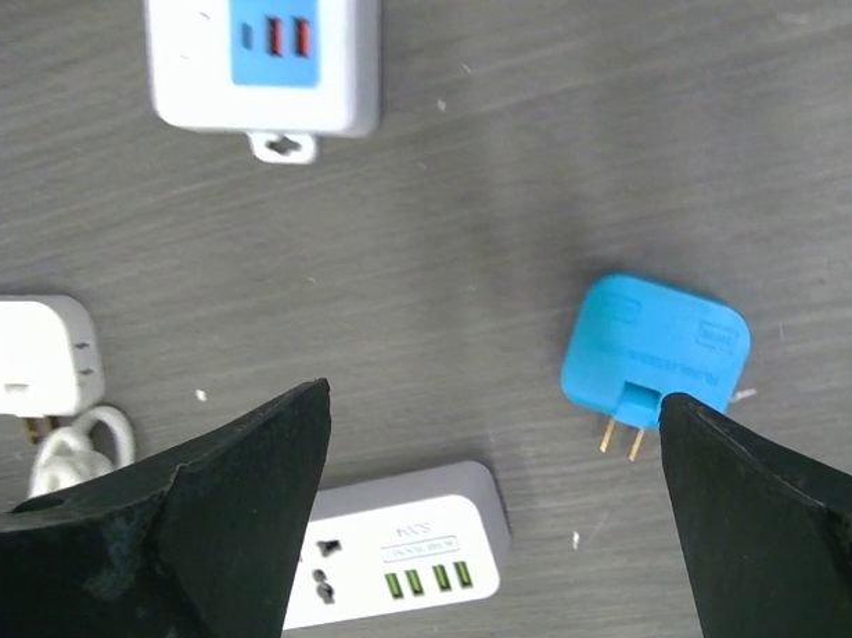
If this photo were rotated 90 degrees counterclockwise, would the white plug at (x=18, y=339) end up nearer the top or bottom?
bottom
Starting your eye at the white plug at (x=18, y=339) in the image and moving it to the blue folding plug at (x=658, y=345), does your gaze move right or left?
right
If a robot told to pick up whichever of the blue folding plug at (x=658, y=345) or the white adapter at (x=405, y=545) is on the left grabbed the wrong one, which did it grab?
the blue folding plug
